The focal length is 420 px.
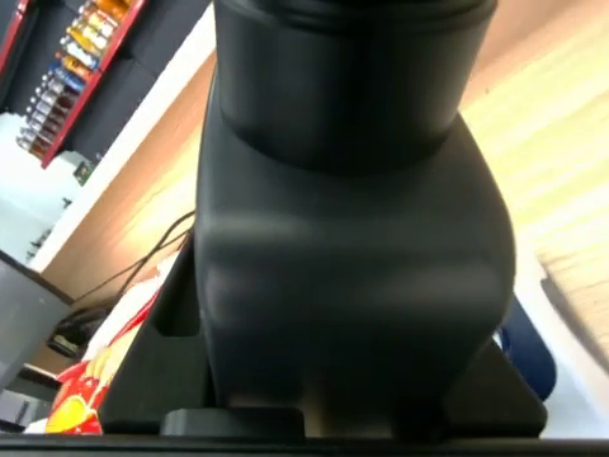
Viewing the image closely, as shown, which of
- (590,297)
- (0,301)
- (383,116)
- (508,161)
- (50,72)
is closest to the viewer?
(383,116)

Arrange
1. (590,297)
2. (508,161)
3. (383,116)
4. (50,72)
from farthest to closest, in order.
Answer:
(50,72)
(508,161)
(590,297)
(383,116)

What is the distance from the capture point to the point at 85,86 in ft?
5.560

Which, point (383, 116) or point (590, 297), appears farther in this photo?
point (590, 297)

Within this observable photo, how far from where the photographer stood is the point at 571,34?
25.9 cm

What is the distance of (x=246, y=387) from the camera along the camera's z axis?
0.065m

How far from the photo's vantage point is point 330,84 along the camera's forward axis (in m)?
0.047

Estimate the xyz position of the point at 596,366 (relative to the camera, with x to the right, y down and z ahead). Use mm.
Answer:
(109, 52, 165)

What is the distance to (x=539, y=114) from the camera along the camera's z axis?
0.813 feet

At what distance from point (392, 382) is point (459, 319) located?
0.055 ft

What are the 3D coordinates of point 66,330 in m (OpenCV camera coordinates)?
(-0.436, 0.188, 0.724)

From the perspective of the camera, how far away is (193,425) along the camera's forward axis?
64mm

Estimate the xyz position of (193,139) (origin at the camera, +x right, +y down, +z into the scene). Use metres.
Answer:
(-0.130, -0.105, 0.478)

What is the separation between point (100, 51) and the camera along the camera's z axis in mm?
1630

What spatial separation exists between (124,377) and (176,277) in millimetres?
24

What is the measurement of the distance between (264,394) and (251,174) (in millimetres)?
36

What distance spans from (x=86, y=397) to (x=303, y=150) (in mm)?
264

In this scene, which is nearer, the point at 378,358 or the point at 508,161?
the point at 378,358

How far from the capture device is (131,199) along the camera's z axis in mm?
547

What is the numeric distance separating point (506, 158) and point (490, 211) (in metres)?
0.218

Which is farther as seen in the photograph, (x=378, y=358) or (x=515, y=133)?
(x=515, y=133)

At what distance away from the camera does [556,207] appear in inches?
8.30
